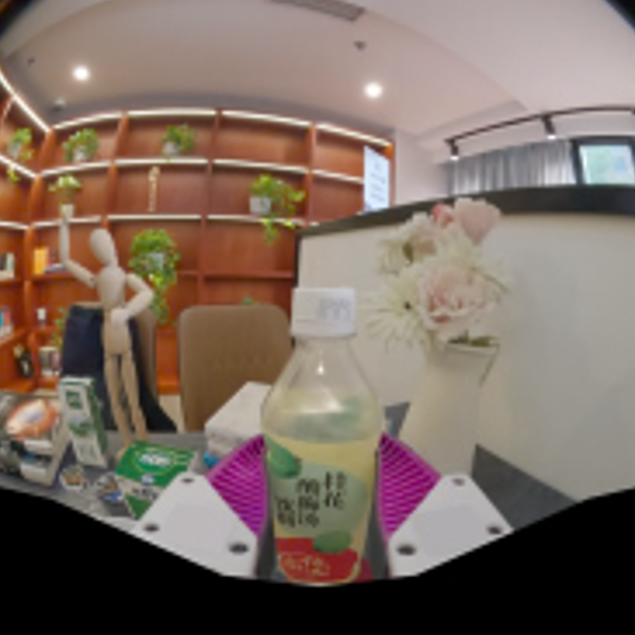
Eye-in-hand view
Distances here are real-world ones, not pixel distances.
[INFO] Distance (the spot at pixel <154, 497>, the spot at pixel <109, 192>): 236.2 cm
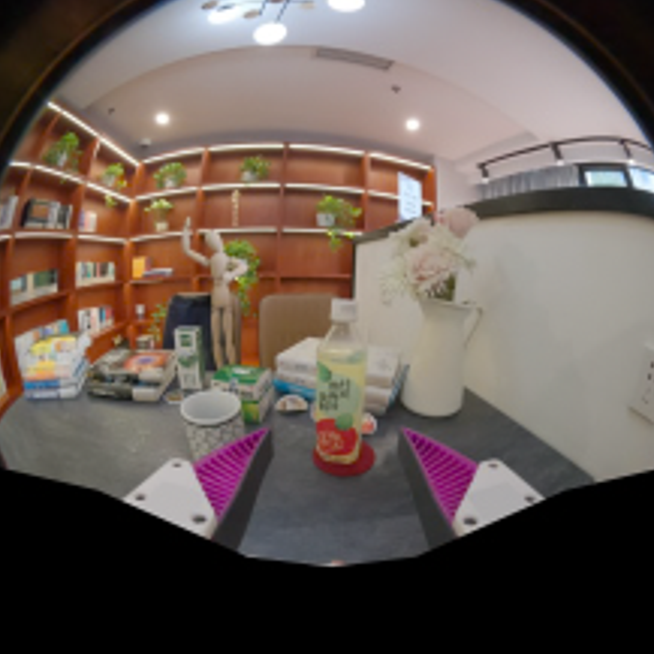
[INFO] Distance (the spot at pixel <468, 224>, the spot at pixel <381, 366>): 31.8 cm
